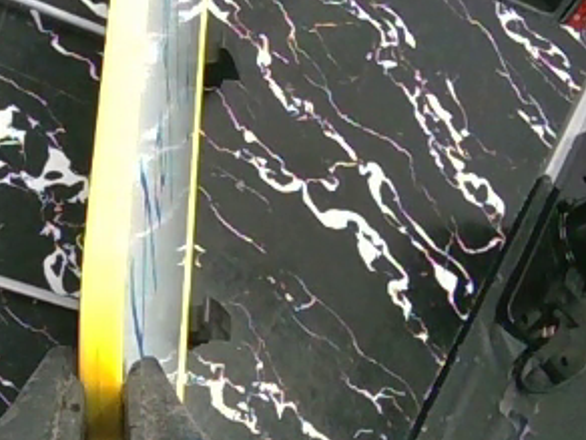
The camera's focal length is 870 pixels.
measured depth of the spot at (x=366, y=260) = 52 cm
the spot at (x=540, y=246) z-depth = 61 cm
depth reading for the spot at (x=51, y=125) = 42 cm
